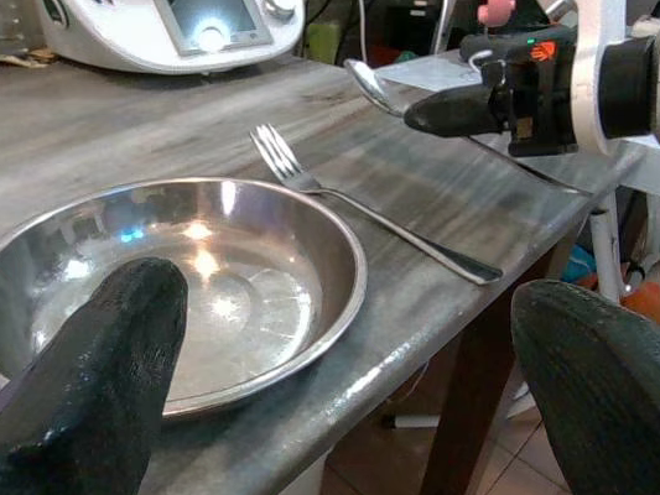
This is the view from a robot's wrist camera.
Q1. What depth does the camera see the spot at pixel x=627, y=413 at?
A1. 6.7 cm.

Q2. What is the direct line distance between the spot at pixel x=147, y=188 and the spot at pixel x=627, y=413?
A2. 23.3 cm.

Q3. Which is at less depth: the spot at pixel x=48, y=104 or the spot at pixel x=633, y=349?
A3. The spot at pixel x=633, y=349.

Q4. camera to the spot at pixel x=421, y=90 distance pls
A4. 53.9 cm.

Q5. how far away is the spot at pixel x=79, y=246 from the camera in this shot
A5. 22.8 cm.

